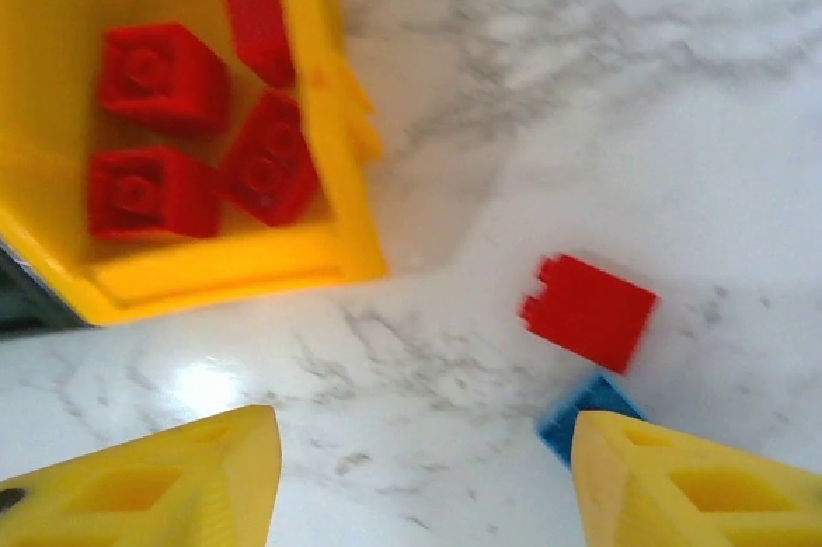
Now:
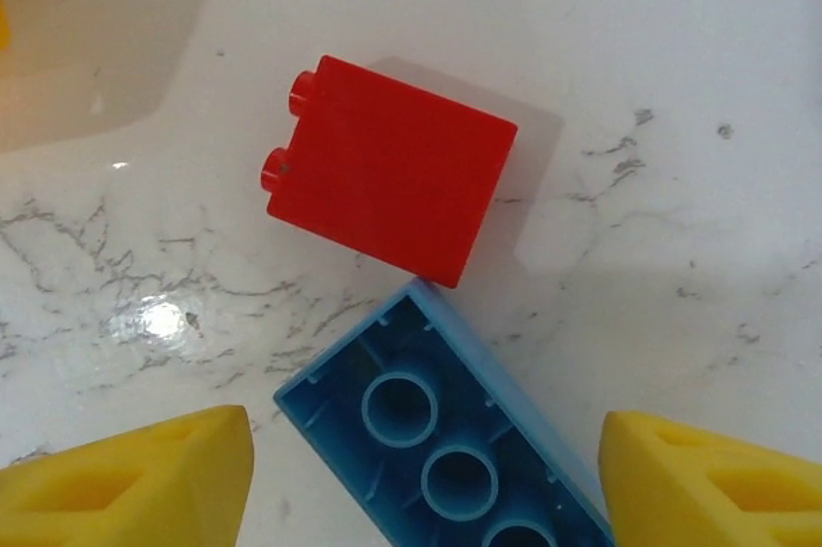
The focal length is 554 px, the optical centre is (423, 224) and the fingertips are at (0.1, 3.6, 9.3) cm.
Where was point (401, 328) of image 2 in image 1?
[595, 395]
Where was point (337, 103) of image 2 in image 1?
[569, 278]
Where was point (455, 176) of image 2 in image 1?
[628, 319]
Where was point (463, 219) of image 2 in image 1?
[631, 341]
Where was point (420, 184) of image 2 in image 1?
[609, 321]
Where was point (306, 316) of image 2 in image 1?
[528, 386]
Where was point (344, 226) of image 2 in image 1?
[568, 340]
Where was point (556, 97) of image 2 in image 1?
[675, 279]
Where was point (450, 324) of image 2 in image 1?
[623, 395]
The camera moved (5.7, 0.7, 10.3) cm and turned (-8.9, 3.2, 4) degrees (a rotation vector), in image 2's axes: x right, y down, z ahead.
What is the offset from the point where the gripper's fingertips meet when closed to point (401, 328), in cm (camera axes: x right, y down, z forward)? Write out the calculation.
Same point in image 1: (595, 395)
Lens distortion: small
Without the rotation = (595, 395) rotated by (8.9, -3.2, -4) degrees = (565, 292)
Parallax in x = 565 - 401 = 164 px
Pixels from centre = 565 - 423 = 142 px
Depth = (focal length * move right - pixels from centre * move ahead) / parallax = (554 * 5.7 - 142 * 10.3) / 164 = (3157.8 - 1462.6) / 164 = 1695.2 / 164 = 10.3 cm
Right of the camera = (x - centre x) * depth / focal length = (401 - 423) * 10.3 / 554 = -0.4 cm
Down from the camera = (y - centre y) * depth / focal length = (328 - 224) * 10.3 / 554 = 1.9 cm
Offset = (right, down, depth) - fingertips = (-0.4, 1.9, 10.3) - (0.1, 3.6, 9.3) = (-0.5, -1.7, 1.0) cm
Is that point where the fingertips would close? no
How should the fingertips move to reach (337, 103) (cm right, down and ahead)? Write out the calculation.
Same point in image 1: (569, 278)
Lens distortion: small
Without the rotation = (569, 278) rotated by (8.9, -3.2, -4) degrees = (536, 183)
Parallax in x = 536 - 337 = 199 px
Pixels from centre = 536 - 423 = 113 px
Depth = (focal length * move right - pixels from centre * move ahead) / parallax = (554 * 5.7 - 113 * 10.3) / 199 = (3157.8 - 1163.9) / 199 = 1993.9 / 199 = 10.0 cm
Right of the camera = (x - centre x) * depth / focal length = (337 - 423) * 10.0 / 554 = -1.6 cm
Down from the camera = (y - centre y) * depth / focal length = (103 - 224) * 10.0 / 554 = -2.2 cm
Offset = (right, down, depth) - fingertips = (-1.6, -2.2, 10.0) - (0.1, 3.6, 9.3) = (-1.7, -5.8, 0.7) cm
Is that point where the fingertips would close? no
